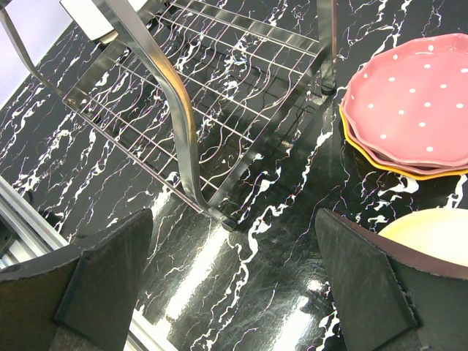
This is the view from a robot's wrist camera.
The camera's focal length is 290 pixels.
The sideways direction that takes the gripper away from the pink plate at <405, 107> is left.
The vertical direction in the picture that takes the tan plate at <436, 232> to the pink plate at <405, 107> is up.
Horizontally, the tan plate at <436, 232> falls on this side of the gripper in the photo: right
